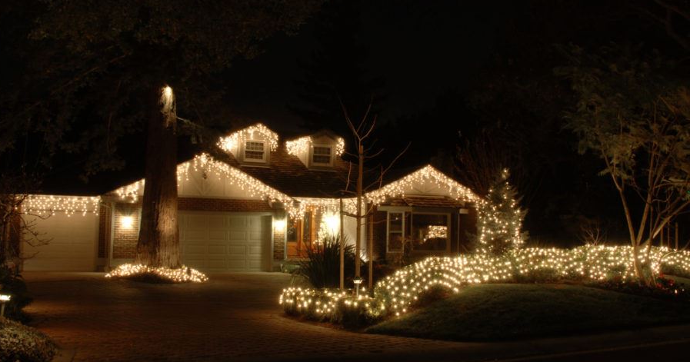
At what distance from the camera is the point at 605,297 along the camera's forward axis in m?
15.8

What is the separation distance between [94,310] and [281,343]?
17.9 ft

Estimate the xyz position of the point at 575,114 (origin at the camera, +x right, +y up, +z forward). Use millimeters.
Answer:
(5667, 1624, 18878)

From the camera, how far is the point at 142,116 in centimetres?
2198

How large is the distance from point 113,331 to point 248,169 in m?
16.6

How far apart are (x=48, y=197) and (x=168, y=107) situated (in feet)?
22.7

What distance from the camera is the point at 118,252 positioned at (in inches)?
1034

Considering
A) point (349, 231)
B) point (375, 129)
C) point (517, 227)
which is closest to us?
point (517, 227)

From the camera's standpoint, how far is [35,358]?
988cm

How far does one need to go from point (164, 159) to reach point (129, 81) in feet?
9.55

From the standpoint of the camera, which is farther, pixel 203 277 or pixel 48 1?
pixel 203 277

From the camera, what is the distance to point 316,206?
1134 inches

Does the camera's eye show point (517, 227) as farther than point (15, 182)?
Yes

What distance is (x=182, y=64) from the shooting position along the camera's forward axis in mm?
19998

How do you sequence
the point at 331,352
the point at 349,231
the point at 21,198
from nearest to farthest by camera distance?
the point at 331,352
the point at 21,198
the point at 349,231

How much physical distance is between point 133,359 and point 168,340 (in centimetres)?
158

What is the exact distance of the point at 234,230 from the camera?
27.6 m

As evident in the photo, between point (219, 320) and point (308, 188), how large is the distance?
14691 millimetres

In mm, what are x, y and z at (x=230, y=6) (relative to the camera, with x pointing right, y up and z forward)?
(-2564, 3905, 17179)

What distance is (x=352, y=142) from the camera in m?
50.3

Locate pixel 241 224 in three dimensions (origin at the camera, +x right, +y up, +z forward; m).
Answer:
(-3.74, -1.58, 27.70)

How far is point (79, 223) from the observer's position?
2680 centimetres

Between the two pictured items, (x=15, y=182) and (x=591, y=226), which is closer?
(x=15, y=182)
